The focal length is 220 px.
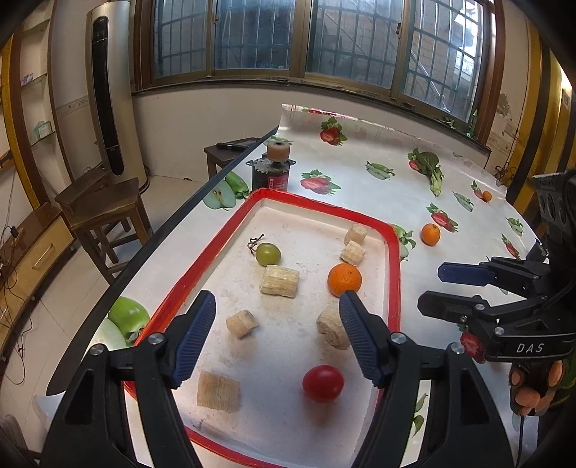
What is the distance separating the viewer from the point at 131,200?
81.0 centimetres

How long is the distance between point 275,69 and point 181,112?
0.78 meters

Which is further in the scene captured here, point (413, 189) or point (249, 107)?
point (249, 107)

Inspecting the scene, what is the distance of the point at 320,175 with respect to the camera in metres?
0.43

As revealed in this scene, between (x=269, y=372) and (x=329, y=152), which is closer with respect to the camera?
(x=269, y=372)

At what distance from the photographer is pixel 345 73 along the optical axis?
1137 millimetres

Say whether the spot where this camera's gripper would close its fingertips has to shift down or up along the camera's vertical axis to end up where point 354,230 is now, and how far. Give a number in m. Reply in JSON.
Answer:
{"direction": "up", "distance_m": 0.042}

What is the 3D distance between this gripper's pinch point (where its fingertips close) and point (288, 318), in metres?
0.09

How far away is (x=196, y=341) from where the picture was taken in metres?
0.09

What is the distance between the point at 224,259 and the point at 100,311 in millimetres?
165

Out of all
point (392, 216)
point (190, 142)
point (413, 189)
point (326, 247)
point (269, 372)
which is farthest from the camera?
point (190, 142)

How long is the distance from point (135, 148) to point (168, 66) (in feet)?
2.61

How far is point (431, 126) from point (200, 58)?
174.1 cm

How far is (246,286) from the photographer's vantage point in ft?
0.75

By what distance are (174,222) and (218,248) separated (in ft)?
0.29

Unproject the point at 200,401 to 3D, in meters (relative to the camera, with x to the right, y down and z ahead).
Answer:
(-0.055, 0.121, 0.122)

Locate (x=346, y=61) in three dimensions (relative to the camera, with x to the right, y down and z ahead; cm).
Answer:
(46.2, -115.9, 107.5)

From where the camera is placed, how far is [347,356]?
0.580ft

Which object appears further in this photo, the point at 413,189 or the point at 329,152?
the point at 329,152

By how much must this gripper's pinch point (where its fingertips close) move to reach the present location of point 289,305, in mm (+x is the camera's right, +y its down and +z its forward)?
(13, 35, 85)

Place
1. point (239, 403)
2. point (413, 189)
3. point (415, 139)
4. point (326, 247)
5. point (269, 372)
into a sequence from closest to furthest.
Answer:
point (239, 403) < point (269, 372) < point (326, 247) < point (413, 189) < point (415, 139)

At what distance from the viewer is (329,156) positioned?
0.51 m

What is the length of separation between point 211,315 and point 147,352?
0.05 metres

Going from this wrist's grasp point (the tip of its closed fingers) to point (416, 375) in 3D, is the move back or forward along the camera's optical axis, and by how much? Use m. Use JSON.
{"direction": "back", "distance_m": 0.078}

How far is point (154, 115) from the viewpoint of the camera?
57.19 inches

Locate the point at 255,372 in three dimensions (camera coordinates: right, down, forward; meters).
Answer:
(-0.018, 0.116, 0.163)

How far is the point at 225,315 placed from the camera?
0.659ft
